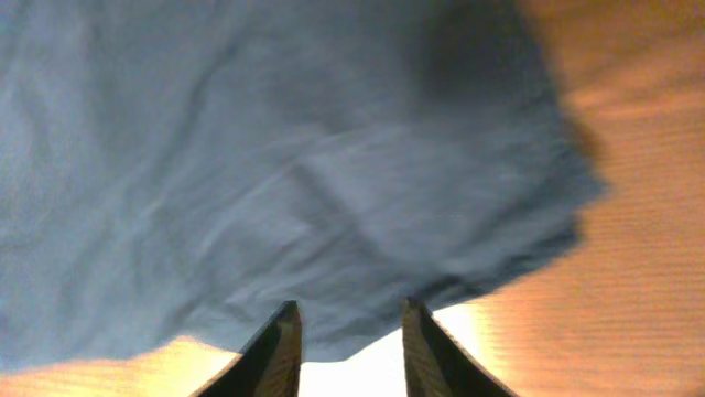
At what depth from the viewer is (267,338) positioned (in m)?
0.071

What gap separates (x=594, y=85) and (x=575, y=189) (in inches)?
2.13

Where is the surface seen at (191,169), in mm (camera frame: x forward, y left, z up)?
(229, 102, 18)

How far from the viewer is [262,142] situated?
0.217 meters

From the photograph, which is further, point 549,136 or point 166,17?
point 166,17

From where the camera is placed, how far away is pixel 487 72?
0.189 m

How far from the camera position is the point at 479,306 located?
0.213m

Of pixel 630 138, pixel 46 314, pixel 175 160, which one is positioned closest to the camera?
pixel 630 138

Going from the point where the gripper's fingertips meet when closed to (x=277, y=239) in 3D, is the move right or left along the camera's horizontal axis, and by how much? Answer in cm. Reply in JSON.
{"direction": "left", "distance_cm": 4.5}

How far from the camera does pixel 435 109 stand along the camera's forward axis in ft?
0.647

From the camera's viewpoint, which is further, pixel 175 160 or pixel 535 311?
pixel 175 160

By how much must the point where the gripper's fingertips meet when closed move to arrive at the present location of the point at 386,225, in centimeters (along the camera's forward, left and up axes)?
(11.9, -2.2, 1.8)

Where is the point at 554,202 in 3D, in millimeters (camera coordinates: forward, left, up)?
(196, -113, -3)

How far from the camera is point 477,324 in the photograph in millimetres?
216

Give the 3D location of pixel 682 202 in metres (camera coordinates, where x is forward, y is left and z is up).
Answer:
(0.185, -0.174, -0.003)

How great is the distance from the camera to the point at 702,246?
7.36 inches

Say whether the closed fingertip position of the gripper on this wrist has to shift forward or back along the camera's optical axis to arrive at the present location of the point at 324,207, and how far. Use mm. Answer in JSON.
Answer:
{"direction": "forward", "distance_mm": 124}

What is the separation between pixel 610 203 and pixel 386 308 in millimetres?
139

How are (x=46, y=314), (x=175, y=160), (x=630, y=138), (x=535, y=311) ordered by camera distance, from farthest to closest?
1. (x=46, y=314)
2. (x=175, y=160)
3. (x=535, y=311)
4. (x=630, y=138)

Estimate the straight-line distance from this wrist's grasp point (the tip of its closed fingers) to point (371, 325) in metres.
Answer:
0.142

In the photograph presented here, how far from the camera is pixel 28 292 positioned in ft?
0.891

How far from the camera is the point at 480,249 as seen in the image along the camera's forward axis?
0.207m

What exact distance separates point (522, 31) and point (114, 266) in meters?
0.299

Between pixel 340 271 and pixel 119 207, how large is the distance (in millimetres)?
159

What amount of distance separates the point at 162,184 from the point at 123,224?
0.044 meters

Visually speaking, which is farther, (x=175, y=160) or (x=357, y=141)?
(x=175, y=160)

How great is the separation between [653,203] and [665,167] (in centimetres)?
2.0
